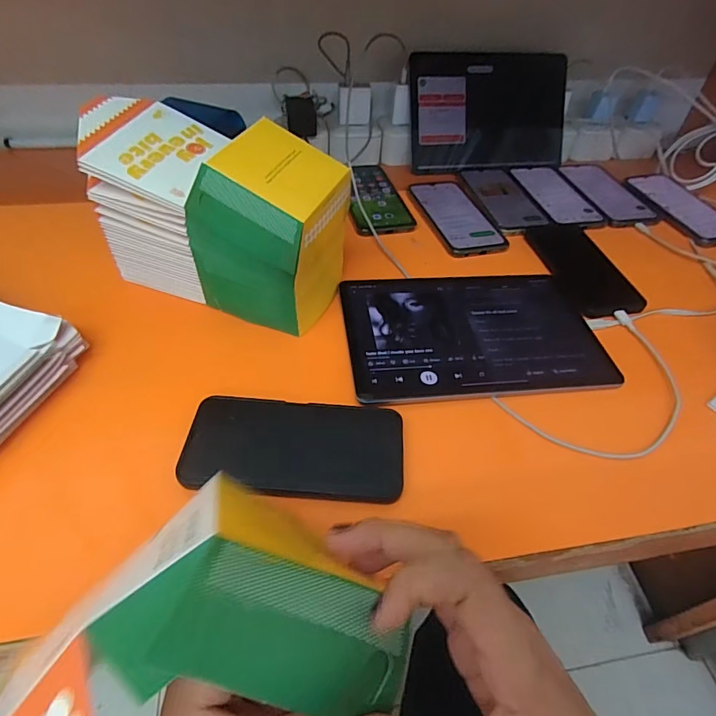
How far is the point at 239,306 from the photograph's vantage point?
1.434 ft

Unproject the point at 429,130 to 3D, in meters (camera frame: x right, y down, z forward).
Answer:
(0.106, -0.339, 0.661)

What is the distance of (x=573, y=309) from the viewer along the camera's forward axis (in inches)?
18.85

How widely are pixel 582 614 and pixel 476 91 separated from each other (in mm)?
1119

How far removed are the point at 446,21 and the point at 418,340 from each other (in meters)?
0.513

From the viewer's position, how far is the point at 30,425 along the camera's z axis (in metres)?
0.350

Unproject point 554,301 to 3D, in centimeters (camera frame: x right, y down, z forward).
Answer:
(21.7, -6.2, 48.9)

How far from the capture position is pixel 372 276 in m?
0.502

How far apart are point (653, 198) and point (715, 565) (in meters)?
0.714

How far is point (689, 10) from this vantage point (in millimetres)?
673

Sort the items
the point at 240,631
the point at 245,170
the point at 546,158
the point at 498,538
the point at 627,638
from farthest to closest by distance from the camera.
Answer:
the point at 627,638, the point at 546,158, the point at 245,170, the point at 498,538, the point at 240,631

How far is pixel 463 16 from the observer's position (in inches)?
25.02

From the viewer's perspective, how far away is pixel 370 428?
0.361m

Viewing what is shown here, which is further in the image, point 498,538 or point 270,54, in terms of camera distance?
point 270,54

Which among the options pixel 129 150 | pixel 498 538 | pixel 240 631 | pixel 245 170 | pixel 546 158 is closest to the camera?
pixel 240 631

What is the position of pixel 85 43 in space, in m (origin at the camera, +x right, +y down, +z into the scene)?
(-0.375, -0.434, 0.611)

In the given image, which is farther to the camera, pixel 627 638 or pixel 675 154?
pixel 627 638

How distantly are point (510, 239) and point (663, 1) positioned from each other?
1.545 feet

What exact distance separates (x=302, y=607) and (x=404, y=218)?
19.61 inches

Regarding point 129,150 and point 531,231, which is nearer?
point 129,150

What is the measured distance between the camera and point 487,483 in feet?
1.105

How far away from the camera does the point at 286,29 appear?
62.9cm

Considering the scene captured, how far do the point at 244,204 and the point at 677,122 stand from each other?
883mm
